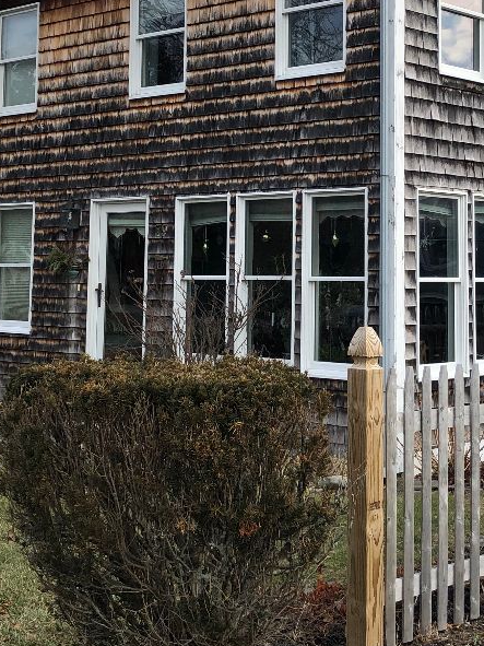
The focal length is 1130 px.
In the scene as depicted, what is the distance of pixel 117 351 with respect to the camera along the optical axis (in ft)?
47.7

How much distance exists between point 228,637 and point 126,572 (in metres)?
0.47

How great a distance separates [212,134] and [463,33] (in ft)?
10.2

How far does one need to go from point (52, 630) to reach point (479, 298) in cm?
717

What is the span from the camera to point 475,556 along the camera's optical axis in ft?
19.4

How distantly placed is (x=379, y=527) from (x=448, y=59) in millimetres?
7539

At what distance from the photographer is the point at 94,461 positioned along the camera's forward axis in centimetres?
431

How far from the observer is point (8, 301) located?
1611cm

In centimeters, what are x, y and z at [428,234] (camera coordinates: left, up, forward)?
(-193, 91, 1153)

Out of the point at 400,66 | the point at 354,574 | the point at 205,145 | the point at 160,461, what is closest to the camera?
the point at 160,461

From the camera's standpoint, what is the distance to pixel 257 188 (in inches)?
487

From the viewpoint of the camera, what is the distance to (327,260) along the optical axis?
1185 cm

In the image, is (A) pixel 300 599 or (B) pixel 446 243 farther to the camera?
(B) pixel 446 243

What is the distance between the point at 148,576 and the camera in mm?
4389

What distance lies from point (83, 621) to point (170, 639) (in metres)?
0.35

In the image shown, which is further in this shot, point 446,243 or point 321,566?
point 446,243

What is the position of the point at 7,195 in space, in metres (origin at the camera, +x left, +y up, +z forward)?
(3.23, 1.78, 15.86)

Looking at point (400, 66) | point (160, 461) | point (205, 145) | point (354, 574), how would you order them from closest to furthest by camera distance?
point (160, 461)
point (354, 574)
point (400, 66)
point (205, 145)

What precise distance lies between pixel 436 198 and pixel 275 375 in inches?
295

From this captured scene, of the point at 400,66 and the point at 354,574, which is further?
the point at 400,66

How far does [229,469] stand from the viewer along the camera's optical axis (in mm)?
4294

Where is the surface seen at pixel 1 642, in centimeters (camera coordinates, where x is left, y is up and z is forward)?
(120, -159, 612)

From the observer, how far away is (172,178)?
1343cm
